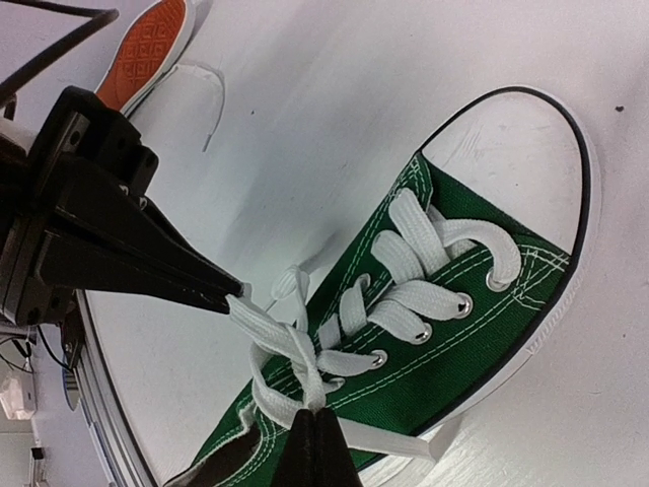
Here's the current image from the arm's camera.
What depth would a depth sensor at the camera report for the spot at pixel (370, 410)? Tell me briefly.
The spot at pixel (370, 410) sits about 12.6 centimeters away.

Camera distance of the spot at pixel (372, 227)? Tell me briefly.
Approximately 13.9 centimeters.

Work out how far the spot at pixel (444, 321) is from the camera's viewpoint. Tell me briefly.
The depth is 11.5 centimeters.

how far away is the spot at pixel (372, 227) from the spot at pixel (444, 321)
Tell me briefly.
Approximately 4.7 centimeters.

